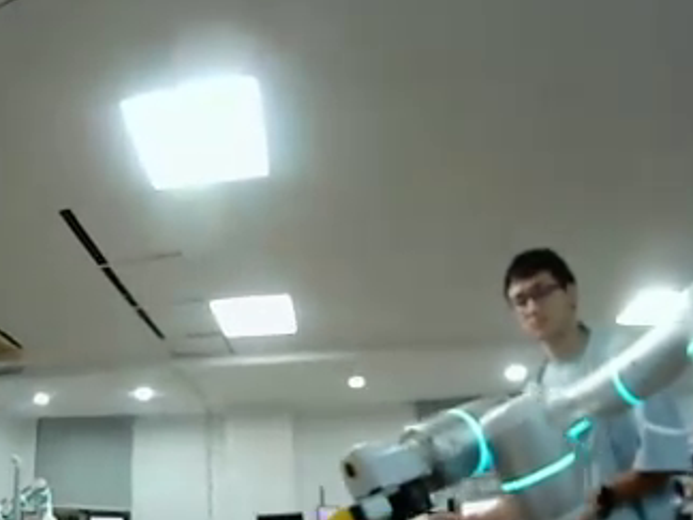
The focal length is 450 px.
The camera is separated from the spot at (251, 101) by 5.8 feet.
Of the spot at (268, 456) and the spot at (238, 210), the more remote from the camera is the spot at (268, 456).
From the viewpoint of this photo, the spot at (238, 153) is 6.5 feet away.
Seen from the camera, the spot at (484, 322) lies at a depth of 12.4 feet.
